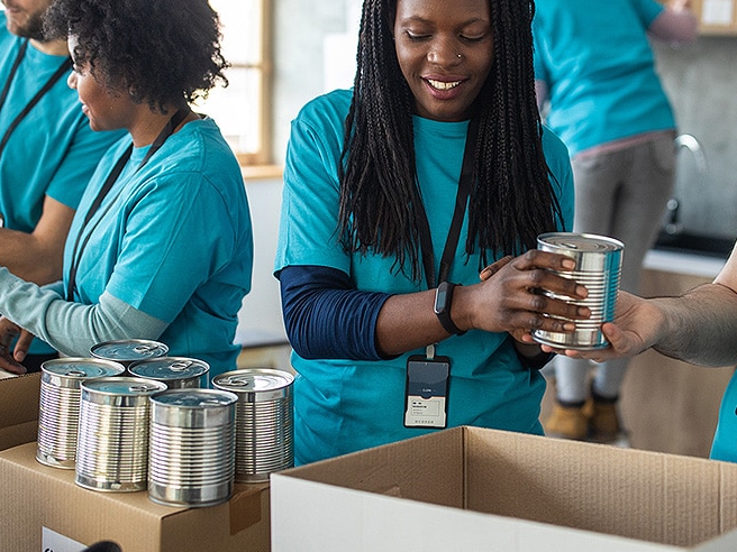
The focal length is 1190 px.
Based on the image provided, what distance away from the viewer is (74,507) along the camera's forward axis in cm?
132

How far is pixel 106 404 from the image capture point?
1.28 meters

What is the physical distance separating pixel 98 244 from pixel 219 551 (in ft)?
2.32

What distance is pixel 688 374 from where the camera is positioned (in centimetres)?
436

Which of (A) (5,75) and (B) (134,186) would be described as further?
(A) (5,75)

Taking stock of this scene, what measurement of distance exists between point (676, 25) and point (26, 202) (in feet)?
9.17

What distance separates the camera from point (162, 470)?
125cm

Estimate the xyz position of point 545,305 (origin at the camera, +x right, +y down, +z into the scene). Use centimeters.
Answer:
(19, 3, 127)

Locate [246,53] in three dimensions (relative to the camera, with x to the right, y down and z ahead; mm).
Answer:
(-676, -1245, 6672)

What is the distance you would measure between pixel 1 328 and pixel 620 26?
2.76 meters

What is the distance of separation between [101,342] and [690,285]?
2949mm

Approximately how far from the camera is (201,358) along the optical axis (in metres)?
1.83

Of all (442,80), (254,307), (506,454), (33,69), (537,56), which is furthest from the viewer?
(254,307)

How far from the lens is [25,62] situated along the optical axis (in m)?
2.42

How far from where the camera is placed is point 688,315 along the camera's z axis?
1.47 m

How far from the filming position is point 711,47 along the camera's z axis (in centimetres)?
506

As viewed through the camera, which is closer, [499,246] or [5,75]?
[499,246]

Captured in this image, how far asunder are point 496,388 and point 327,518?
59 cm

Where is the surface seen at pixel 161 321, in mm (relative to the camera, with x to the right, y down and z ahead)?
(-297, 65, 1740)

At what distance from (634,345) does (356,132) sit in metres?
0.48

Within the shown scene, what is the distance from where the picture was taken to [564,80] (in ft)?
13.8

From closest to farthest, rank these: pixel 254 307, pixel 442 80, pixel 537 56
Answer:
pixel 442 80
pixel 537 56
pixel 254 307

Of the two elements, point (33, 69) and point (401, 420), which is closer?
point (401, 420)
